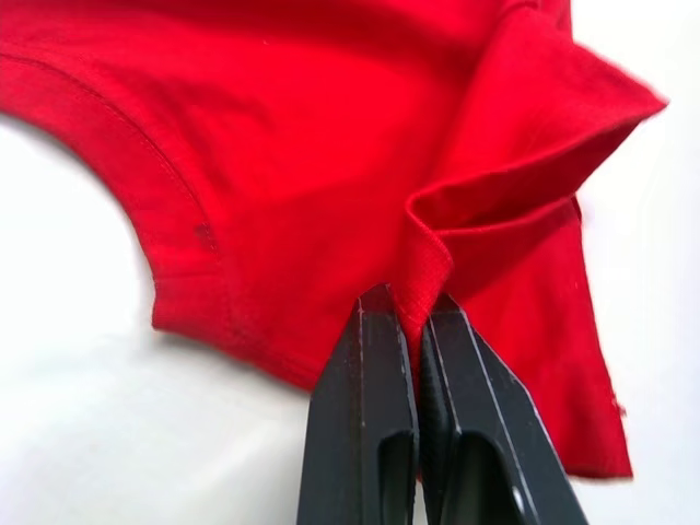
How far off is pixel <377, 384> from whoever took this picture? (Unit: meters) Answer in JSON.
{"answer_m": 0.062}

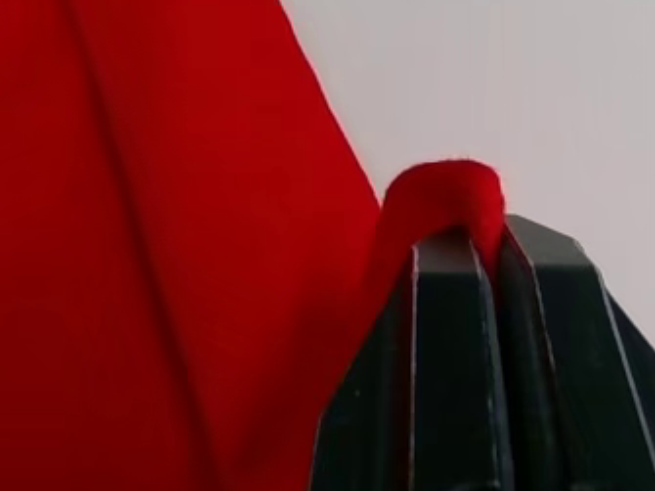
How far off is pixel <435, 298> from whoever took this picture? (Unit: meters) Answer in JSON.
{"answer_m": 0.070}

